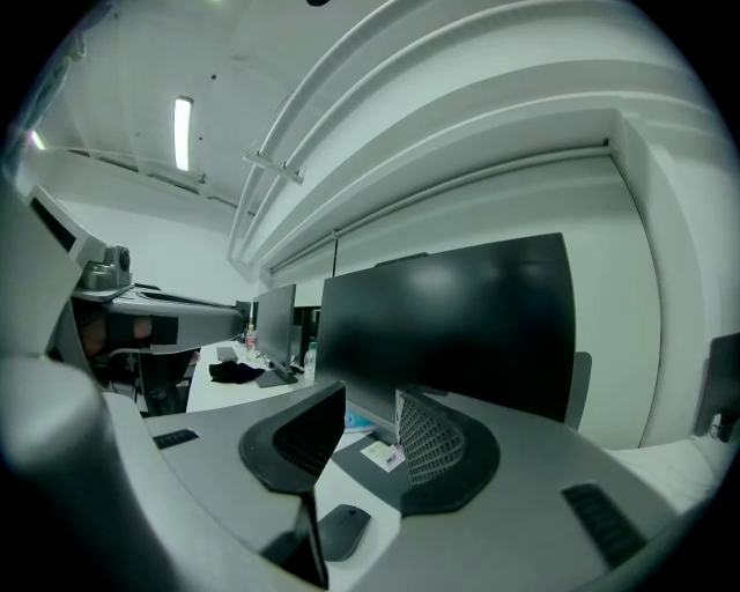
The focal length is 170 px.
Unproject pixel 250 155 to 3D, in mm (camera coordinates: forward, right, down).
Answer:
(760, -735, -860)

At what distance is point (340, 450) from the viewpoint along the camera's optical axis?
12.61 inches

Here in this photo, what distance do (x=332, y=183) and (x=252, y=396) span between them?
129.7 cm

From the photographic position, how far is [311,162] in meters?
1.243

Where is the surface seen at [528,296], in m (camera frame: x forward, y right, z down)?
(0.176, 0.197, -0.001)

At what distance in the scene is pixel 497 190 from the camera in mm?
596

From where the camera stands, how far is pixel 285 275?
7.072 feet

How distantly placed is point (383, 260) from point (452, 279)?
77.5 cm

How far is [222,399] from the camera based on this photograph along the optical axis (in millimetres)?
451

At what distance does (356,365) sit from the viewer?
0.357 meters

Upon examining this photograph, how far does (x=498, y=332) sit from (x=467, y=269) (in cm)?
9.9

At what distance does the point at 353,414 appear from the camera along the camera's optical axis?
1.341 ft

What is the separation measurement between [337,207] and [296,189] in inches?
26.49

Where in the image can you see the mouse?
(343, 528)

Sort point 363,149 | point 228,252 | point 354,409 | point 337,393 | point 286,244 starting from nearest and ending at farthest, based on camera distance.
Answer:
point 337,393
point 354,409
point 363,149
point 286,244
point 228,252

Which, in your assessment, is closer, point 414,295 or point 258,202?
point 414,295

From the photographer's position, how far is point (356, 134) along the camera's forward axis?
84.9 cm

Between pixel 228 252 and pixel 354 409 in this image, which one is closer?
pixel 354 409
